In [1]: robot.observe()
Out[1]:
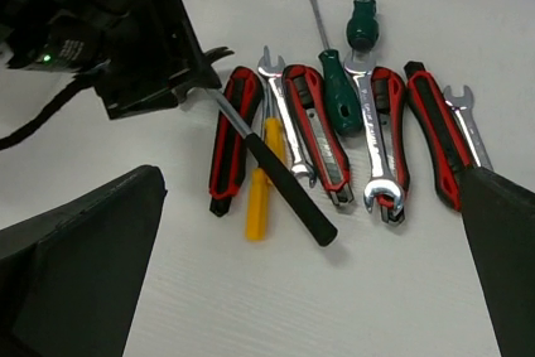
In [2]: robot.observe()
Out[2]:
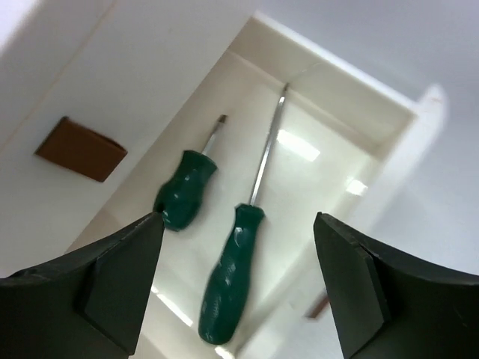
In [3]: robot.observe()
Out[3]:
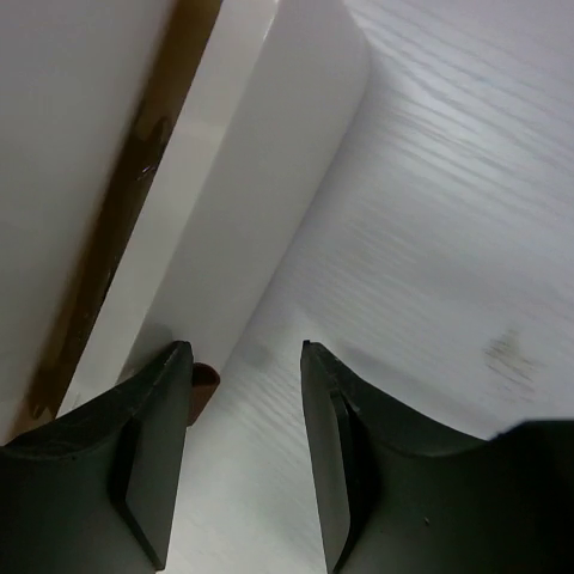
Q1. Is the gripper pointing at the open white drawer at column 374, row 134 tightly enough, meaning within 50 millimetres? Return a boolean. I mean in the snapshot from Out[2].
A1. false

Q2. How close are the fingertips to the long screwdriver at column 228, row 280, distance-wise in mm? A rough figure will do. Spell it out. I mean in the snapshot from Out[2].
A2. seventy-two millimetres

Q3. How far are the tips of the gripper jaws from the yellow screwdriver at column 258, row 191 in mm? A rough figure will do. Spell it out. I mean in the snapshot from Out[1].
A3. three hundred twenty millimetres

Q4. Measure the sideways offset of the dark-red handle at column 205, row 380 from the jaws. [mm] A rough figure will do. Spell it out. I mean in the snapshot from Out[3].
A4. thirteen millimetres left

